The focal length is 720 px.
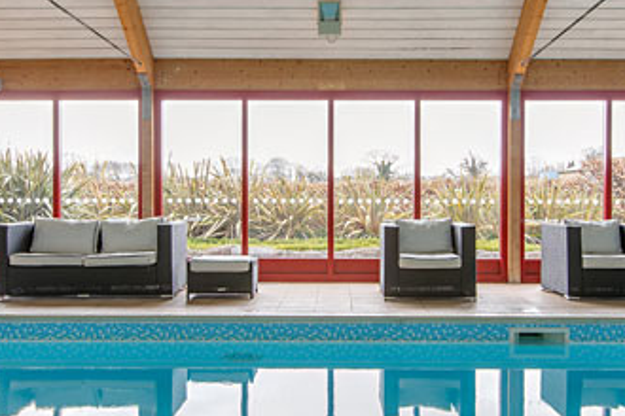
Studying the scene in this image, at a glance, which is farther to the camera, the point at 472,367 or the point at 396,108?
the point at 396,108

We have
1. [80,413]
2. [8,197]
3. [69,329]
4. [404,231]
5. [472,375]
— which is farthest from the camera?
[8,197]

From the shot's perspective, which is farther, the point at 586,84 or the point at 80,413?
the point at 586,84

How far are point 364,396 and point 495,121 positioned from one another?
5054 millimetres

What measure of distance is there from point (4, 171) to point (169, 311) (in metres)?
3.76

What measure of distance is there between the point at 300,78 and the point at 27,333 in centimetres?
420

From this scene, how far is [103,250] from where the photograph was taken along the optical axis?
724cm

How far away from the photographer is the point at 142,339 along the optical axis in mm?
5749

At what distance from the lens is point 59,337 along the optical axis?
5.79 meters

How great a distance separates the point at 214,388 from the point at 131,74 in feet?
16.4

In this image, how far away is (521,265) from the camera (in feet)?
27.2

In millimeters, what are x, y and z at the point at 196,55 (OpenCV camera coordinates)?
(-1335, -1749, 8337)

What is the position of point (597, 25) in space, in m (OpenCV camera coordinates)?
(3.06, -1.96, 7.67)

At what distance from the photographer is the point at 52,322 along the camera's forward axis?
19.0 ft

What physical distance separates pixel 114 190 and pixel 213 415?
527 centimetres

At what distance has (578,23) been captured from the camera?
768 cm

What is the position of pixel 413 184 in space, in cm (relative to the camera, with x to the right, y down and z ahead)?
(121, -28, 852)

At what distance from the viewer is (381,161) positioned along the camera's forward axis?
855 cm

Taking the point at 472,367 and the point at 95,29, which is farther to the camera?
the point at 95,29

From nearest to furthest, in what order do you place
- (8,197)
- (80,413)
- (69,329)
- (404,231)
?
1. (80,413)
2. (69,329)
3. (404,231)
4. (8,197)

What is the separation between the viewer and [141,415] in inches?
153

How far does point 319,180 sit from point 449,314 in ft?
10.5

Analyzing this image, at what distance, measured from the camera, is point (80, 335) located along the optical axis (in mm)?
5789
